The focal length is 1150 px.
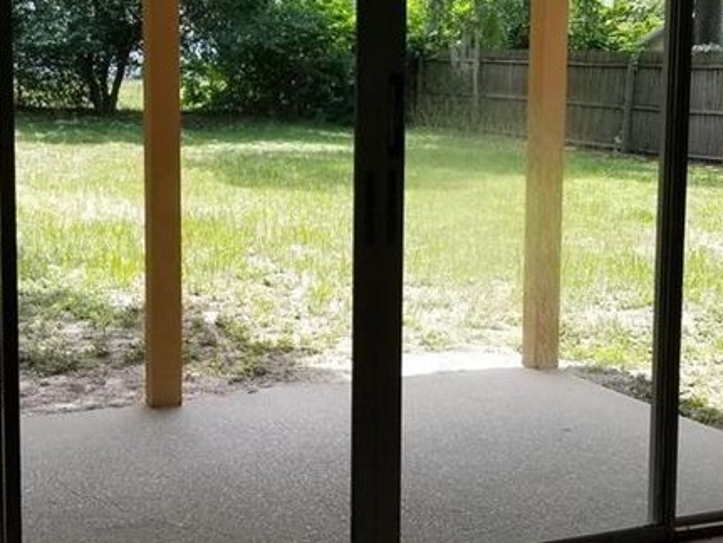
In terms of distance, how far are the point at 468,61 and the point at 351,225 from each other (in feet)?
1.85

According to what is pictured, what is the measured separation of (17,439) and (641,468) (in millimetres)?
1876

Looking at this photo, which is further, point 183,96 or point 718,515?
point 718,515

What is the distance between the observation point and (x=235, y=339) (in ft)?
10.7

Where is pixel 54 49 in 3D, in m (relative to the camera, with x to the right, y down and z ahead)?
(-0.76, -0.55, 2.80)

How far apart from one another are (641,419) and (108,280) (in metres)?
1.69

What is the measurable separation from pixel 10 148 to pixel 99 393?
719 mm

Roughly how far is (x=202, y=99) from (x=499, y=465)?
55.9 inches

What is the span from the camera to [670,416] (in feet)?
11.8

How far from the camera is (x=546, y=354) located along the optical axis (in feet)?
11.6

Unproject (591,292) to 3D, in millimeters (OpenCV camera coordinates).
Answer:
(687, 60, 3535)

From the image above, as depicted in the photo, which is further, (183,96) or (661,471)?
(661,471)

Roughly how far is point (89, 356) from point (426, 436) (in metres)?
1.01

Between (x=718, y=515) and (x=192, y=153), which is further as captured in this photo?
(x=718, y=515)

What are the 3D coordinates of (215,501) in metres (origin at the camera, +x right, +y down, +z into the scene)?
(-0.42, 0.66, 3.36)

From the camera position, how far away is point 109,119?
2.90 metres

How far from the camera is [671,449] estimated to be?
359 cm

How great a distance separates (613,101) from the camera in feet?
11.2

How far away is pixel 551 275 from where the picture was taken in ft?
11.5

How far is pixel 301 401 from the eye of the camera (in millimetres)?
3316

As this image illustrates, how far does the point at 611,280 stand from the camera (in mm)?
3541
